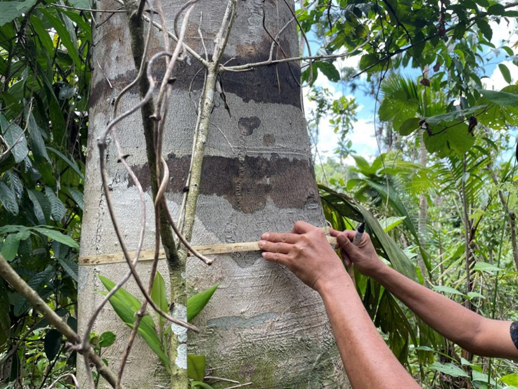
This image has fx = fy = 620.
Checking the green leaf near (129, 318) against the spot at (263, 197), the farther from the camera turns out to be the spot at (263, 197).
Of the two, the spot at (25, 219) and the spot at (293, 276), the farther is the spot at (25, 219).
The distance between the camera and the broad leaf near (160, 296) comes out to 4.2 feet.
The spot at (179, 295) has a depth from the camera of 3.8 feet.
The distance from the broad leaf near (160, 296) to the spot at (293, 276) is 1.1 feet.
